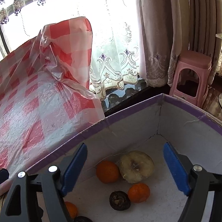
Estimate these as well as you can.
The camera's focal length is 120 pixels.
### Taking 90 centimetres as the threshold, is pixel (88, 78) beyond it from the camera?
No.

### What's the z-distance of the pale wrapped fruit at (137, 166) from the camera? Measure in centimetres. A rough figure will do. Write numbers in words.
Twenty centimetres.

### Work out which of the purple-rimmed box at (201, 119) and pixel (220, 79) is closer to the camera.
The purple-rimmed box at (201, 119).

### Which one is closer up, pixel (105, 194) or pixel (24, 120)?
Pixel (105, 194).

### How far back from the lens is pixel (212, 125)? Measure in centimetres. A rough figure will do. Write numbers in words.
Thirteen centimetres.

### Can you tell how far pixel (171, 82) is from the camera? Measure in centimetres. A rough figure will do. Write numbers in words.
Ninety-nine centimetres.

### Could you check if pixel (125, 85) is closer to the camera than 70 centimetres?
No.

